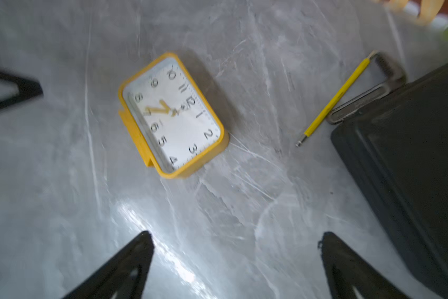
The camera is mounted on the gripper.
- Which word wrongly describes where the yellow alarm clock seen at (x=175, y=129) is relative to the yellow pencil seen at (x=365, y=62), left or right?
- Right
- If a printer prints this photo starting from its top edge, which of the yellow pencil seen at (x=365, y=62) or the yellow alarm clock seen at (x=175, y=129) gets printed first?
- The yellow pencil
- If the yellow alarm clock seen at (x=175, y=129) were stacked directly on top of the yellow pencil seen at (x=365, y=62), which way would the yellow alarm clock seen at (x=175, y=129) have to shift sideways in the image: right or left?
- Right
